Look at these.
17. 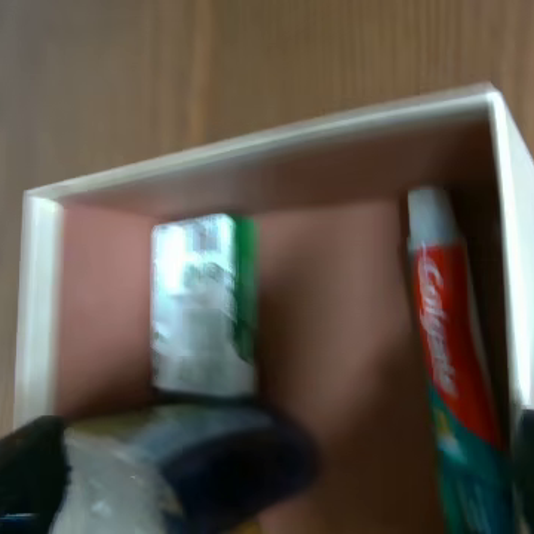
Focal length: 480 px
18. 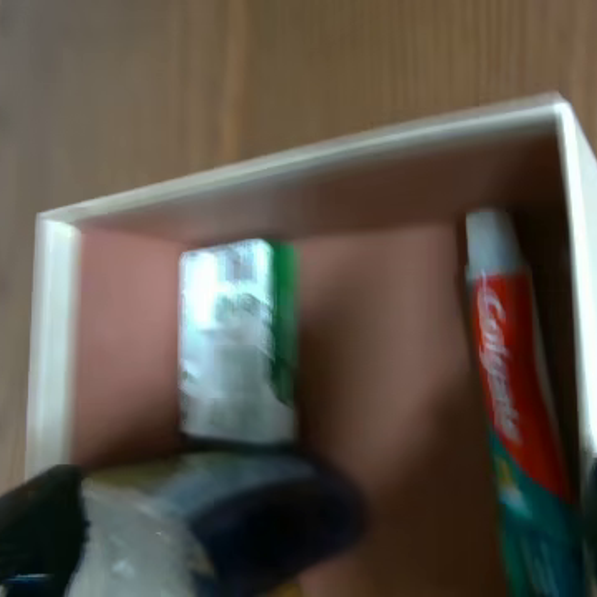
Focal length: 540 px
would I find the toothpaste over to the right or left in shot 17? Right
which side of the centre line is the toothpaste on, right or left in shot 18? Right
